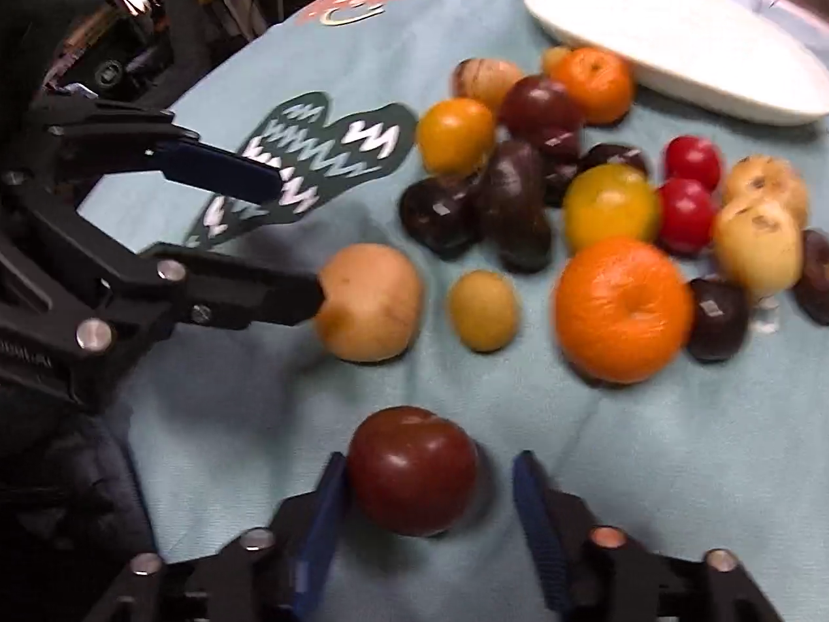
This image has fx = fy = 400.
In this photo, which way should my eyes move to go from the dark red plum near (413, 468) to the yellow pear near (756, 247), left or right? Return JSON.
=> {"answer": "right"}
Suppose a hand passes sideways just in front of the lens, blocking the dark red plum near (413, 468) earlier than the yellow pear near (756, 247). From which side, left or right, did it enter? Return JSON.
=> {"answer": "left"}
